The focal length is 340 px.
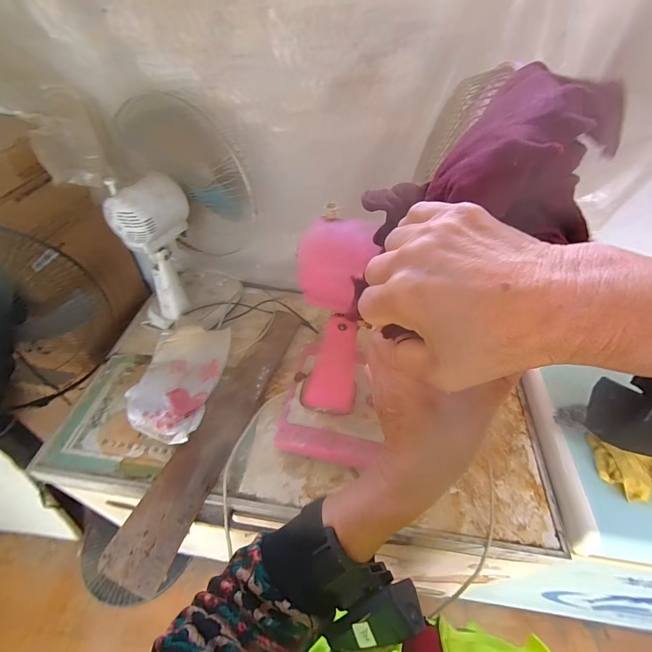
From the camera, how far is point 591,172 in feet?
2.338

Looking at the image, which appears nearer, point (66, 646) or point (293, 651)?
point (293, 651)

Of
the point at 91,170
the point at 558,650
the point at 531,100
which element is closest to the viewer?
the point at 531,100

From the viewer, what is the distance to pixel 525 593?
3.115ft

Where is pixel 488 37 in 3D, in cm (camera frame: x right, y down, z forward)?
(27.2, -48.5, 56.9)

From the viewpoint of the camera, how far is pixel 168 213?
25.69 inches

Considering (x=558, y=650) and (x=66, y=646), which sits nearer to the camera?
(x=66, y=646)

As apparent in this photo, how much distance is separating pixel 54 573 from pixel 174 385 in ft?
3.285

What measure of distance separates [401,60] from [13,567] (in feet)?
5.979

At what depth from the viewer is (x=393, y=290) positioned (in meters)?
0.167

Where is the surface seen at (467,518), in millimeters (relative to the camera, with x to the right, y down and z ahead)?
(246, 334, 586)

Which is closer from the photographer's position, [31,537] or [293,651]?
[293,651]

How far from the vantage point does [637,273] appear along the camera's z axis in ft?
0.459

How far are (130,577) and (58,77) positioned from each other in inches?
36.76

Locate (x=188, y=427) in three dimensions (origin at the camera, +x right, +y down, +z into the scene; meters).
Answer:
(-0.261, 0.192, 0.641)

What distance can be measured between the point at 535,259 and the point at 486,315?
0.035 meters

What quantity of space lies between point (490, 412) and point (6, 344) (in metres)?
0.781

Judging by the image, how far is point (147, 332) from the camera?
0.846 metres

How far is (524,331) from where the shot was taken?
15.1 centimetres

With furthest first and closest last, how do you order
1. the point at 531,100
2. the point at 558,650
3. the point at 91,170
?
1. the point at 558,650
2. the point at 91,170
3. the point at 531,100

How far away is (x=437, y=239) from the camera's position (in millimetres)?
168

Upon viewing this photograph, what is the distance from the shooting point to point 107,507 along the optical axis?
0.714m

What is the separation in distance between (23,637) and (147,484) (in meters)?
0.986
